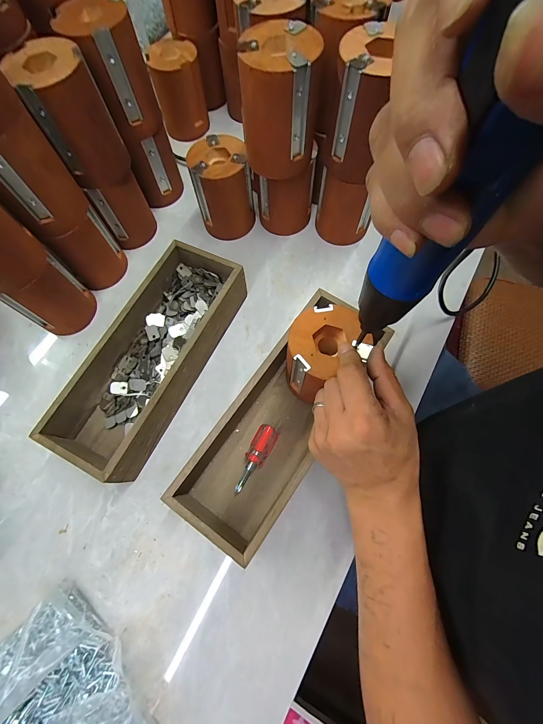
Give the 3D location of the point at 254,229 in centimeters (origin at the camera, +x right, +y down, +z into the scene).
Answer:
(-2.8, -20.3, 46.7)

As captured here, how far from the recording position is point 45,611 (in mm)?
274

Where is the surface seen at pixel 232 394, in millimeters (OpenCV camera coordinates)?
(-50, 42, 366)

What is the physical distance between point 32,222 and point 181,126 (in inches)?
14.32

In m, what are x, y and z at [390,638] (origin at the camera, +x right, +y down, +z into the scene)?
(0.085, 0.201, 0.204)

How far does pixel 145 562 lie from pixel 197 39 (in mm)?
766

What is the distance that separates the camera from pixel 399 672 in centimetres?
19.6

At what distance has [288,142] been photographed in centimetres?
32.9

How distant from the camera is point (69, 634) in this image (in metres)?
0.27

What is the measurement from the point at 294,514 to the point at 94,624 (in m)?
0.23

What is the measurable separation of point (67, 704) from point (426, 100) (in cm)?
48.3

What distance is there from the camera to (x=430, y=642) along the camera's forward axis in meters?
0.20

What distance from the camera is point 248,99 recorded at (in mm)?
304

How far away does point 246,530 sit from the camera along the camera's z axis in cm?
30.6

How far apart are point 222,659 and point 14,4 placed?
2.254 ft

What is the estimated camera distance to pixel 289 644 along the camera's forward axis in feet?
0.91

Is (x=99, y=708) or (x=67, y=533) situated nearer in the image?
(x=99, y=708)

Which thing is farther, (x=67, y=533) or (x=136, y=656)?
(x=67, y=533)

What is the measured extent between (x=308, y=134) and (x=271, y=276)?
0.540 ft

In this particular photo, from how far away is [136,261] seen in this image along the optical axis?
0.45 meters

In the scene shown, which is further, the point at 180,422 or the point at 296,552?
the point at 180,422
